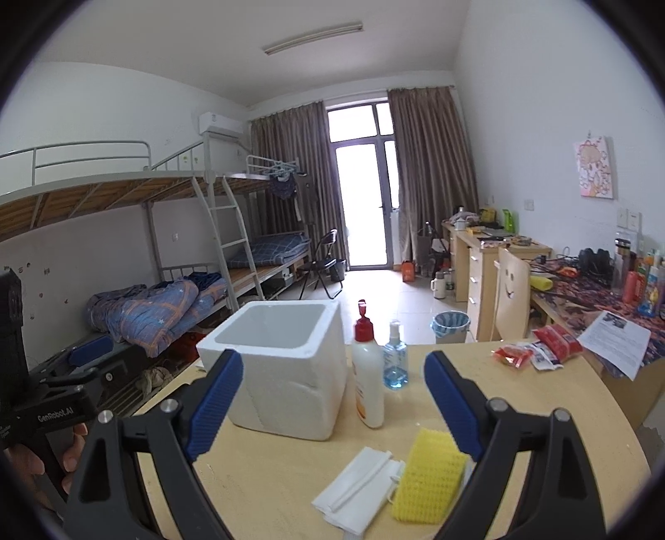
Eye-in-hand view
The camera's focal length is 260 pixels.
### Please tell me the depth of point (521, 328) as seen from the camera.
76 centimeters

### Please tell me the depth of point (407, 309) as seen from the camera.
246 centimeters

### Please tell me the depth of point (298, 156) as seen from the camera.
354 centimeters

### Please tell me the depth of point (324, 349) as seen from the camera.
31 centimeters

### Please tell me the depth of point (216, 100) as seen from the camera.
281 centimeters

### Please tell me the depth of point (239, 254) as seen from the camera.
335 centimeters

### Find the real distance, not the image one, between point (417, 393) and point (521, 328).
67 centimeters

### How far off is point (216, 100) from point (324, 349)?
416 centimeters

